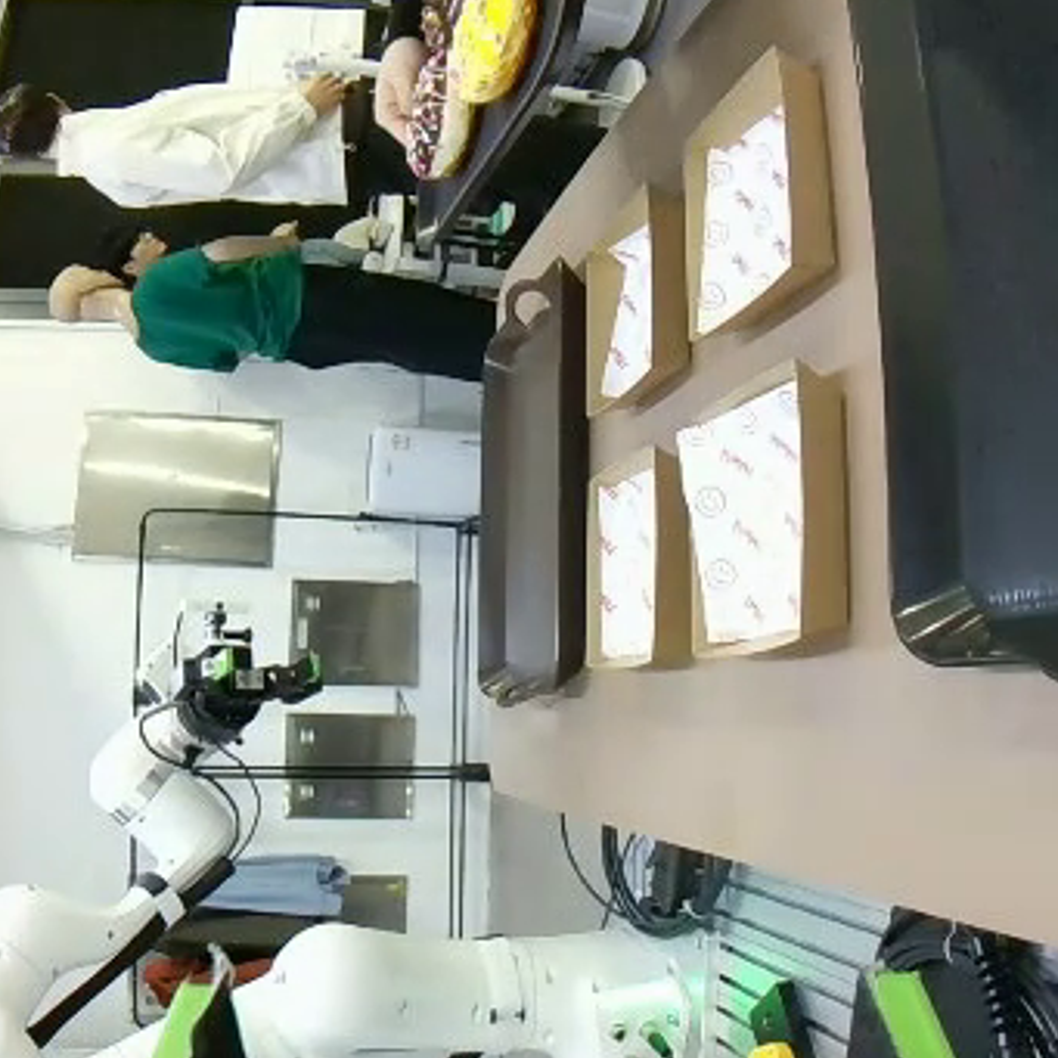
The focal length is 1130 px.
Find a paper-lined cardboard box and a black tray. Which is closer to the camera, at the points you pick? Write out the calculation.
Paper-lined cardboard box: pixel (646, 321), depth ≈ 79.7 cm
Black tray: pixel (529, 584), depth ≈ 108.3 cm
Comparison: 79.7 < 108.3
Closer: paper-lined cardboard box
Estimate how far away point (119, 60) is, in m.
3.776
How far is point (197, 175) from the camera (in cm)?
214.4
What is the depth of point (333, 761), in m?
4.336
